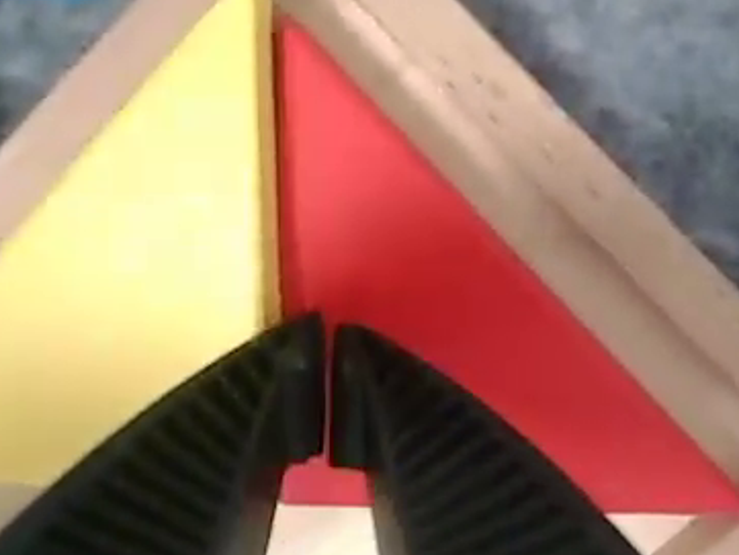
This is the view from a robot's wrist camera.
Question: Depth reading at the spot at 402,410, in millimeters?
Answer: roughly 112 mm

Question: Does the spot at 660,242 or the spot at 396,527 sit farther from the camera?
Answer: the spot at 660,242

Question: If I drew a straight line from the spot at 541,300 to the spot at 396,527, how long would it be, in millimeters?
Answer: roughly 45 mm

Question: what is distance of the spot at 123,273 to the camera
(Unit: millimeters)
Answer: roughly 131 mm

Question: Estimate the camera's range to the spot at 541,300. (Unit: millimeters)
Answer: roughly 131 mm

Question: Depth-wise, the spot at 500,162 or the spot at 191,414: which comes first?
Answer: the spot at 191,414

